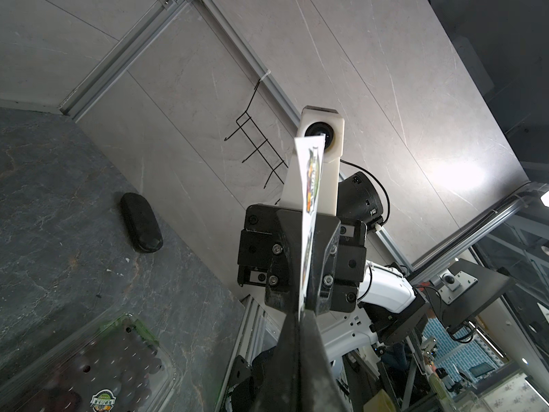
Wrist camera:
Could you work out how far sideways the hand must move to line up with the sticker seen at x=100, y=399?
(A) right by 0.227 metres
(B) left by 0.227 metres
B

How far should I advance the hand so its fingertips are level with the sticker seen at x=100, y=399?
(A) 0.155 metres
(B) 0.694 metres
(C) 0.328 metres
(D) 0.073 metres
D

For the hand to aim right at the sticker seen at x=100, y=399, up or down according to its camera?
(A) up
(B) down
B

